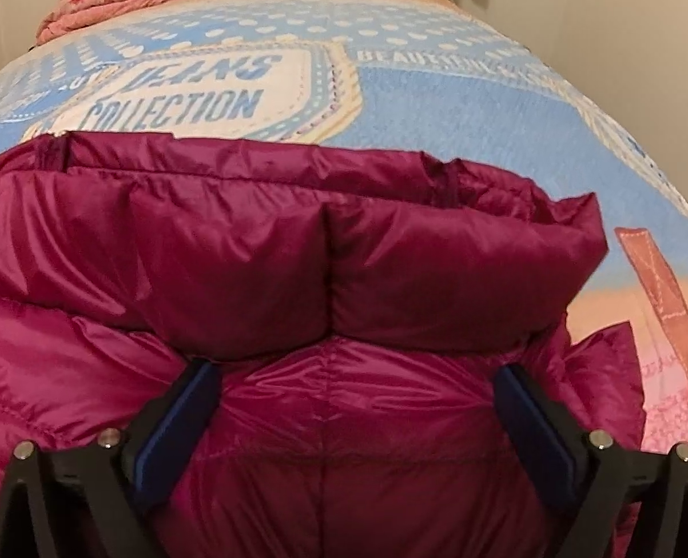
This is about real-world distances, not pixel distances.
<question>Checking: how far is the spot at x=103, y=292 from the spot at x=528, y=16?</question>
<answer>Just about 186.5 centimeters.</answer>
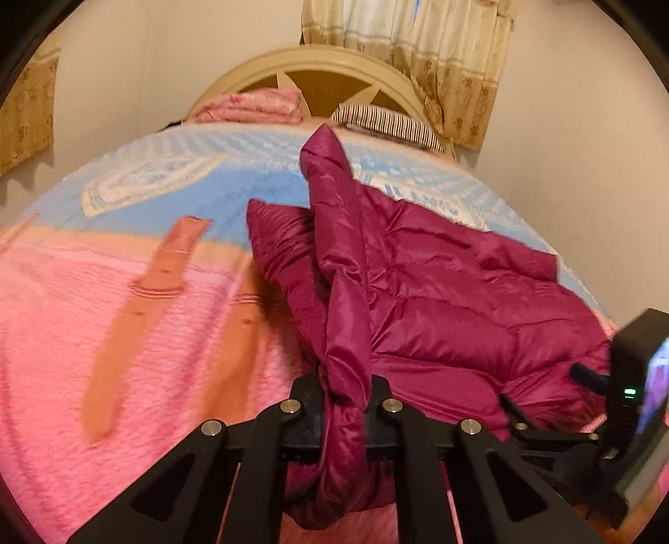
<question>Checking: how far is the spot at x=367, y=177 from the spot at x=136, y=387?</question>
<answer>Just about 56.2 centimeters.</answer>
